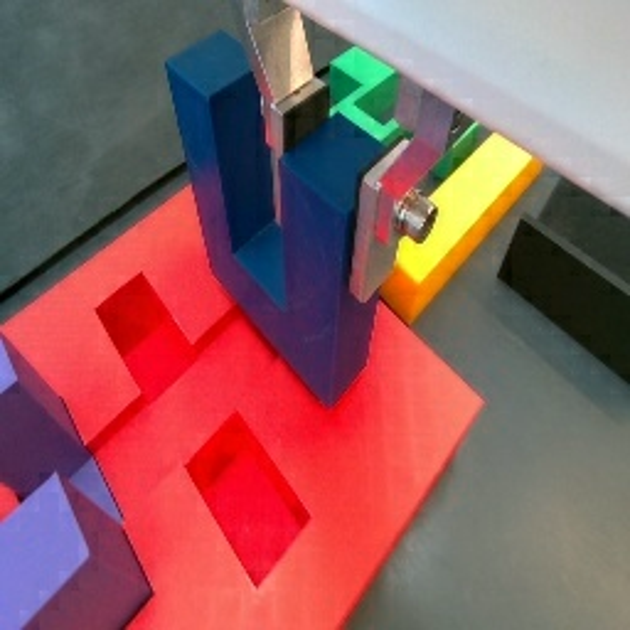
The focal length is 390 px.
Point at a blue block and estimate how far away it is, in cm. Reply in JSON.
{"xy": [291, 281], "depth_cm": 16.5}
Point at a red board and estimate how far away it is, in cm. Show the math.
Pixel: (244, 500)
Opposite edges: (24, 313), (387, 552)
Size in pixels = sqrt((387 - 24)**2 + (552 - 313)**2) = 435 px
True size ~ 23.9 cm
Depth = focal length * true size / size in pixels = 390 * 23.9 / 435 = 21.4 cm
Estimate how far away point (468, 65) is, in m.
0.065
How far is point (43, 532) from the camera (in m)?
0.128
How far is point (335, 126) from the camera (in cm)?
14.1
